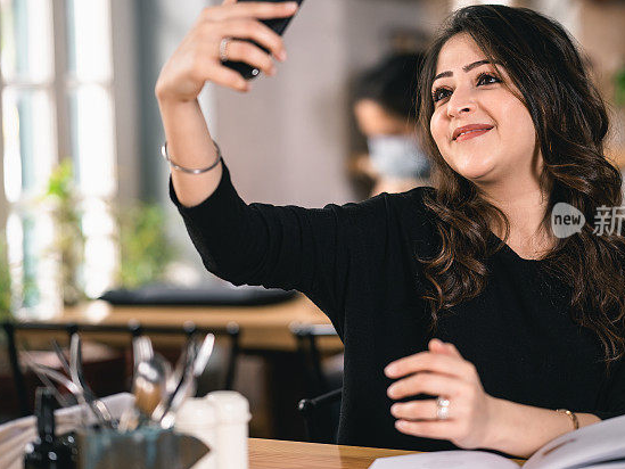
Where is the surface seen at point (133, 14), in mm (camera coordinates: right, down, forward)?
(-629, -775, 3973)

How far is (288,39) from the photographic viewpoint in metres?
3.95

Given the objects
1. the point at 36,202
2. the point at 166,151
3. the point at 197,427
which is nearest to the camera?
the point at 197,427

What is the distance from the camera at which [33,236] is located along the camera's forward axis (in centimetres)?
364

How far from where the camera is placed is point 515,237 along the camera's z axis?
170 centimetres

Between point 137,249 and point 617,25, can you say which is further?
point 617,25

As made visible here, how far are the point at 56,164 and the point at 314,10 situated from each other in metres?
1.04

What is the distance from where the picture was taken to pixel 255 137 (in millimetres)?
3869

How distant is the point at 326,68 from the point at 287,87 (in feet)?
0.51

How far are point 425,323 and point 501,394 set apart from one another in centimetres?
15

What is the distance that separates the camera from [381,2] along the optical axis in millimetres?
4283

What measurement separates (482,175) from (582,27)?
351cm

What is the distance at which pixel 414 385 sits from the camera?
1.18 m

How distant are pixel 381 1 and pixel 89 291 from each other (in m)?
1.56

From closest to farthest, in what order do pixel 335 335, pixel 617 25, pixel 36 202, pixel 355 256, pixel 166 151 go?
pixel 166 151 → pixel 355 256 → pixel 335 335 → pixel 36 202 → pixel 617 25

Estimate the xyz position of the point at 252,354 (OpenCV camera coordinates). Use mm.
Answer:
(-155, 308, 2903)

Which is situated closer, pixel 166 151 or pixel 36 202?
pixel 166 151

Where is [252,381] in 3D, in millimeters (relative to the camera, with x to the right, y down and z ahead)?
(-169, 413, 3169)

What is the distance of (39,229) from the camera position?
365 centimetres

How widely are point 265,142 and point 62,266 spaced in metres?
0.82

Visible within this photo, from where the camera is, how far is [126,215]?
3804mm

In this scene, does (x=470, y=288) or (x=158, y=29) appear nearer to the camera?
(x=470, y=288)

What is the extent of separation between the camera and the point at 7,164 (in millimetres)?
3522
